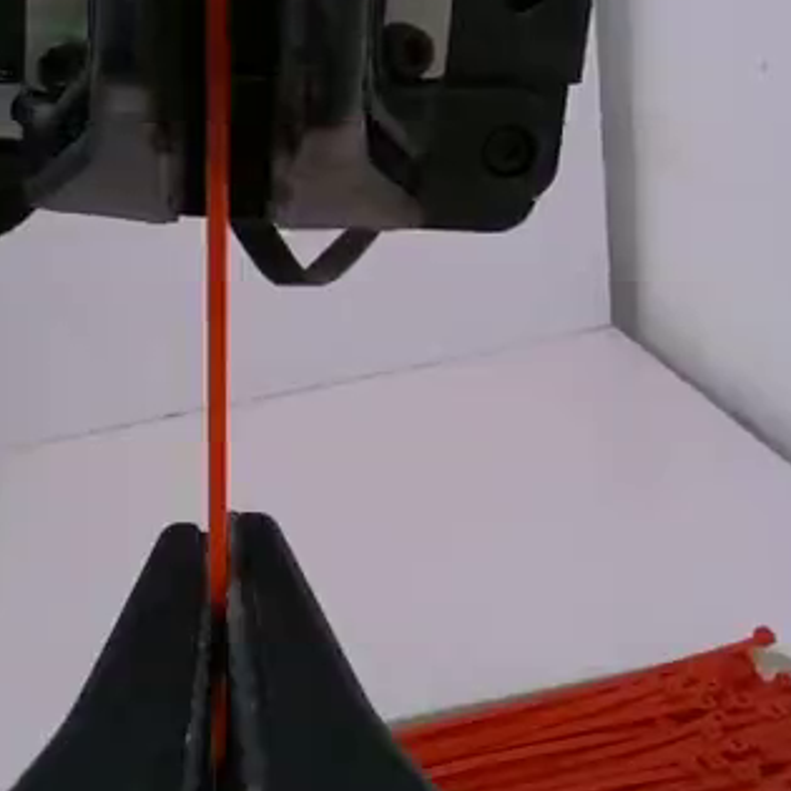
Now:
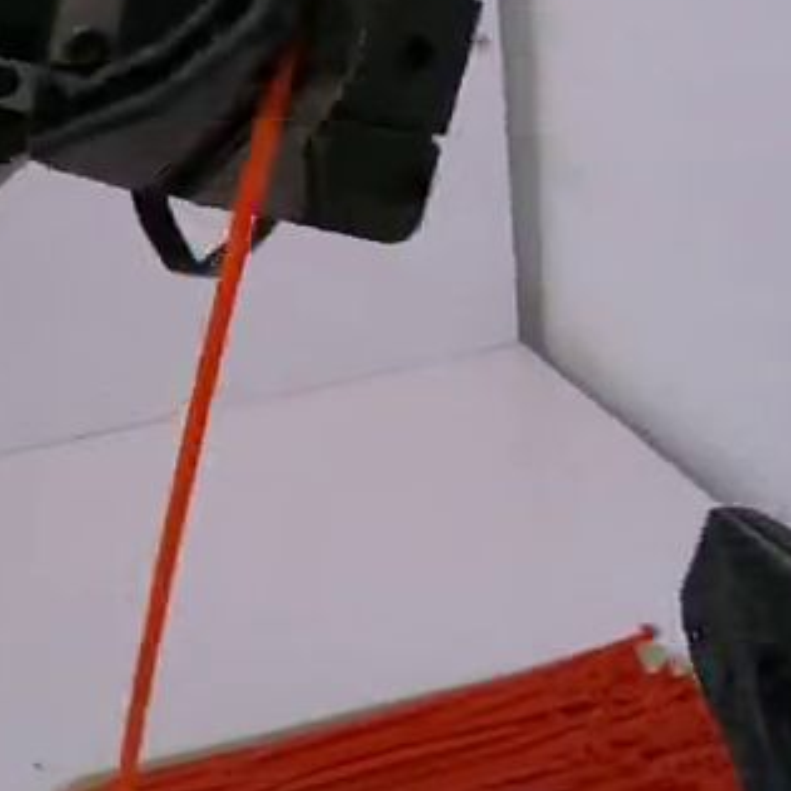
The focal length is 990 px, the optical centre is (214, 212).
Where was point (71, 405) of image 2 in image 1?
[149, 387]
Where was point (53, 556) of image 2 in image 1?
[134, 540]
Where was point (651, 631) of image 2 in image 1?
[767, 636]
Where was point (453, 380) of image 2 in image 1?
[542, 365]
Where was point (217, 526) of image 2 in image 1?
[299, 512]
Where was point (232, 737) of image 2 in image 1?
hidden
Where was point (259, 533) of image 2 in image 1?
[343, 521]
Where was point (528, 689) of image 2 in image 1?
[632, 692]
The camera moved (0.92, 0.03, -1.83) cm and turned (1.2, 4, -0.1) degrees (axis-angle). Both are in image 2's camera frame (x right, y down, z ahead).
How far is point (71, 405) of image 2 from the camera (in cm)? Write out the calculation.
In image 1: (149, 387)
Lens distortion: small
With the camera's turn undone = (149, 387) rotated by (-1.2, -4, 0.1) degrees = (78, 410)
Shift in x = 78 - 71 = 7 px, too small to triangulate
Depth ~ 90.6 cm
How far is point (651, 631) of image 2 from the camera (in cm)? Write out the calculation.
In image 1: (767, 636)
Lens distortion: too large to triangulate
Depth ~ 57.3 cm
